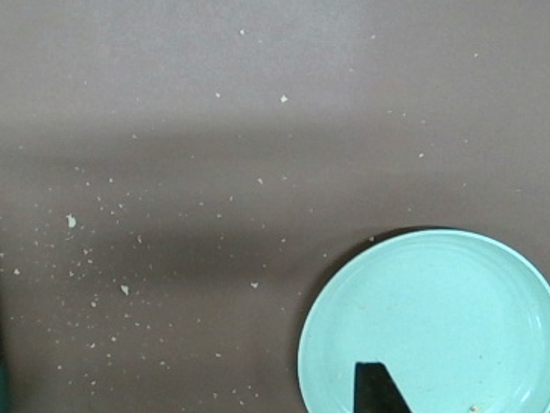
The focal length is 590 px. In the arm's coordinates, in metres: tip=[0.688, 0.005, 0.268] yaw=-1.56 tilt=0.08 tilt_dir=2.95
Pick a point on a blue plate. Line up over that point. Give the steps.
Blue plate: pixel (445, 305)
Spot straight below the gripper: (211, 175)
Gap right in the picture ≈ 0.176 m
Gap up in the picture ≈ -0.104 m
Picture right, in the arm's axes = (cos(yaw), sin(yaw)) = (cos(-1.56), sin(-1.56)) = (0.011, -1.000)
Picture up, in the arm's axes = (-sin(yaw), cos(yaw)) = (1.000, 0.011)
Move = gap right × picture right + gap up × picture up = 0.176 × (0.011, -1.000) + (-0.104) × (1.000, 0.011) = (-0.102, -0.177) m
New position = tip + move = (0.688, 0.005) + (-0.102, -0.177) = (0.586, -0.172) m
Length of the move = √((-0.102)² + (-0.177)²) = 0.204 m
Lined up already (within 0.02 m)? 0.204 ≥ 0.02, so no
